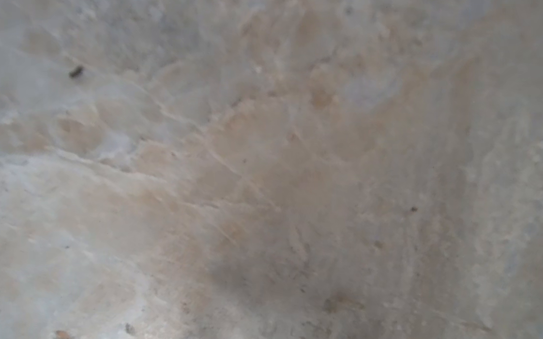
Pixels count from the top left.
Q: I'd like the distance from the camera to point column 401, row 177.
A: 8.3 centimeters.
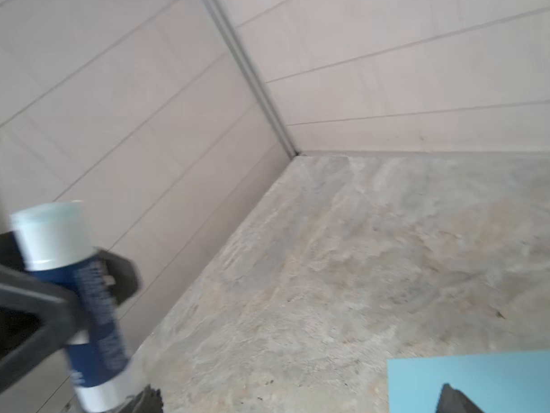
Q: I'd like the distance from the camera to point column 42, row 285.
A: 12.8 centimeters.
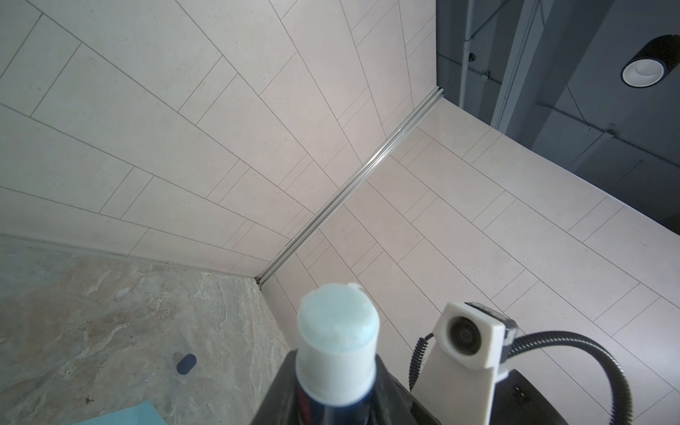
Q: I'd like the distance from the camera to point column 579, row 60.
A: 231.1 centimeters.
